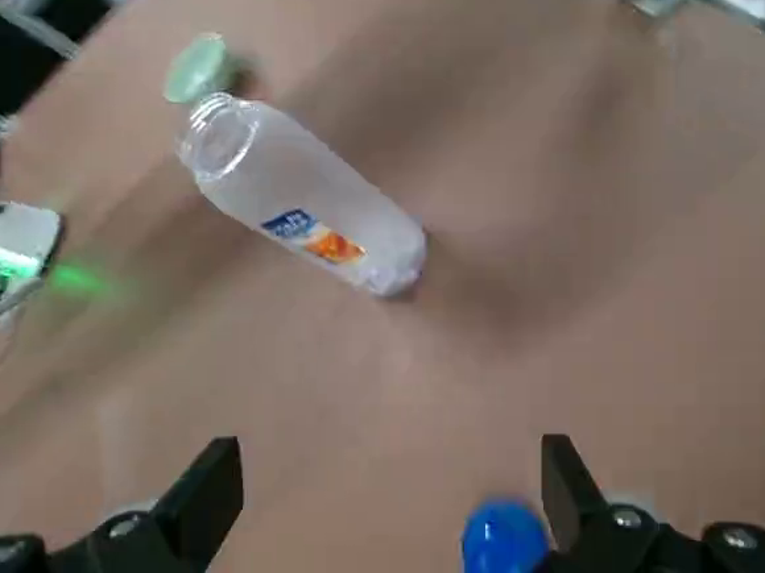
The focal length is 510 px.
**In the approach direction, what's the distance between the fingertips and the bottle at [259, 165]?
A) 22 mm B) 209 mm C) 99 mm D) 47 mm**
B

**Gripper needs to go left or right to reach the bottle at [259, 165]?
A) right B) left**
B

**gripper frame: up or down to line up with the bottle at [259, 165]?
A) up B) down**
A

